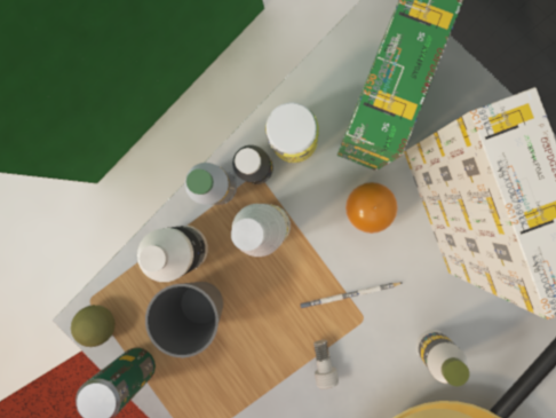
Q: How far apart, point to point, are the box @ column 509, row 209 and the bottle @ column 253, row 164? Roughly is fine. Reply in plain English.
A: Looks like 30 cm.
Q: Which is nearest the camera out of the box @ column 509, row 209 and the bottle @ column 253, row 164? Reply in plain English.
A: The box is nearer.
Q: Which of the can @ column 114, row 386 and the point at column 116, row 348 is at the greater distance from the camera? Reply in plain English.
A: the point at column 116, row 348
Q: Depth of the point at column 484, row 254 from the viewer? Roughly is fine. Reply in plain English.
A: Somewhere near 48 cm.
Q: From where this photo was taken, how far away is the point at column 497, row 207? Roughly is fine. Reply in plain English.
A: Depth: 40 cm.
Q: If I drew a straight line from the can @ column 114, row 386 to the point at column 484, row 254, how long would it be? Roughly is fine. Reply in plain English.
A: Roughly 44 cm in a straight line.
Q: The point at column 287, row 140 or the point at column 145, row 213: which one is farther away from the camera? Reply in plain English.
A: I think the point at column 145, row 213.
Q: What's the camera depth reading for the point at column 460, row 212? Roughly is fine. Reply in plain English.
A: 51 cm from the camera.
